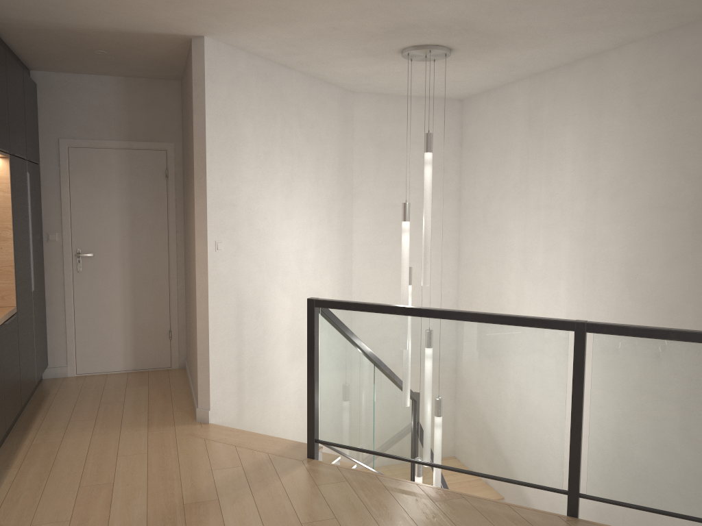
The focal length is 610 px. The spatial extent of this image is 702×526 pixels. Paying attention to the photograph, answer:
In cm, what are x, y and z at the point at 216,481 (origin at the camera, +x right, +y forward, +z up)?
(-76, 345, -124)

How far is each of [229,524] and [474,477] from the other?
3953 millimetres

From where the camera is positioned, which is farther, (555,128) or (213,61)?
(555,128)

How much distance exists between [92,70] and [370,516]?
428cm

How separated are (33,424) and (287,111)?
306cm

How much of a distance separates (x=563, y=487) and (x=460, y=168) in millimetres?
3321

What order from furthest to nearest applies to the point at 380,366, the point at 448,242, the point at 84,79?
the point at 448,242, the point at 84,79, the point at 380,366

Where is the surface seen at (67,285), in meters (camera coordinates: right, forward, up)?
(-2.54, 5.44, -0.21)

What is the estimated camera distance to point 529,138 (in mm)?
5364

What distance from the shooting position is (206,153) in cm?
418

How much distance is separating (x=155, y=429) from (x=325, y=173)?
271cm

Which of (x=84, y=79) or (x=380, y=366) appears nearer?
(x=380, y=366)

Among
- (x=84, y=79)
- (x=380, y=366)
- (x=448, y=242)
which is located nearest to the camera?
(x=380, y=366)

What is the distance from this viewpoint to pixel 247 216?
15.2 feet

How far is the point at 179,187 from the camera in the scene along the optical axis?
18.6ft

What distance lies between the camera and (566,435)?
4.98 m

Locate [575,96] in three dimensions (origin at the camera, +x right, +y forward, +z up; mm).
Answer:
(1764, 4776, 1312)

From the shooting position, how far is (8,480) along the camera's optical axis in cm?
344

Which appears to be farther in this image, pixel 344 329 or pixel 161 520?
pixel 344 329

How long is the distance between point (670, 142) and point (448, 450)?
243cm

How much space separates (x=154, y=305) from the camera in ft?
18.7

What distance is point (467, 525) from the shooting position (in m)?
2.99

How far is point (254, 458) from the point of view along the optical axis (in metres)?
3.76
